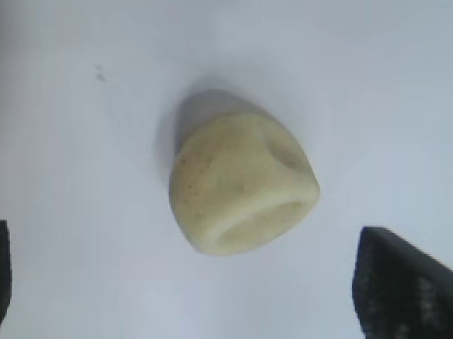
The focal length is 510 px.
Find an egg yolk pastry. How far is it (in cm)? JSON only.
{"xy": [244, 184], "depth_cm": 19.9}
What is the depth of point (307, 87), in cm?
22.4
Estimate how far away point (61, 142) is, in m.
0.234
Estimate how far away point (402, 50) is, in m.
0.218
